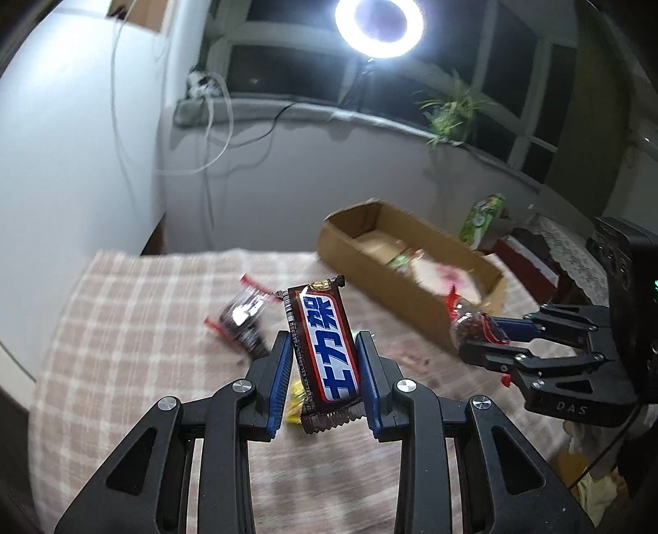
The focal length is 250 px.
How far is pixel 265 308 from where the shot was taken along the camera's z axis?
0.278m

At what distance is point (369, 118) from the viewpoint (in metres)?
0.605

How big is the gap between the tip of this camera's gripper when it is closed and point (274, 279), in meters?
0.200

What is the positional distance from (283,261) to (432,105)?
2.587 ft

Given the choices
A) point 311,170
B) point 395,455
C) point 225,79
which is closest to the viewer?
point 395,455

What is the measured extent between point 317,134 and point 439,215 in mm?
551

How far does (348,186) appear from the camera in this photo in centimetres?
73.0

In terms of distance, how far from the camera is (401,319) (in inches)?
11.98

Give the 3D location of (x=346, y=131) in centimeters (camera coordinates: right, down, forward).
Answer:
(5.9, -39.2, 61.9)

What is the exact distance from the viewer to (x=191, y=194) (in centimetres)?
63.2

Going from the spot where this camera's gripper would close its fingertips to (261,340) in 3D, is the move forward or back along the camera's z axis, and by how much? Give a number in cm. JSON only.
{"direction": "forward", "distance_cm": 9.3}

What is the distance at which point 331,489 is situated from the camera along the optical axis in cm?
14.2

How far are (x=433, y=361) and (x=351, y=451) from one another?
0.144 metres

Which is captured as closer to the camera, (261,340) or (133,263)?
(261,340)

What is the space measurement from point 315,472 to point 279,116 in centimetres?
69.6

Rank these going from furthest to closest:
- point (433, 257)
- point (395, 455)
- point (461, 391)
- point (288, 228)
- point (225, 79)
1. point (225, 79)
2. point (288, 228)
3. point (433, 257)
4. point (461, 391)
5. point (395, 455)

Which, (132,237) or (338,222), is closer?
(338,222)

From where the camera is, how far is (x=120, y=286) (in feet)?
0.803

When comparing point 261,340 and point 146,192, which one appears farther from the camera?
point 146,192

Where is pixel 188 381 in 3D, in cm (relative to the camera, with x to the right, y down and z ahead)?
(-12.4, 9.9, 19.1)

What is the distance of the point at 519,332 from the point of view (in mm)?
156

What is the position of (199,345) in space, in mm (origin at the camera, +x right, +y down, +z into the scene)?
(-125, 72, 224)

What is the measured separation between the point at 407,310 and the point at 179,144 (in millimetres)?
667

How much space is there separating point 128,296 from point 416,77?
96.3cm

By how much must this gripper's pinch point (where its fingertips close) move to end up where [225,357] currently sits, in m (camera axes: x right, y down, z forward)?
(-0.096, 0.047, 0.091)

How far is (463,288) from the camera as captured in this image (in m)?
0.312

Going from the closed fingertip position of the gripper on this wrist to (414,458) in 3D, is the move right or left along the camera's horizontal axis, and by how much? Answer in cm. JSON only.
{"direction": "right", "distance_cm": 2.2}
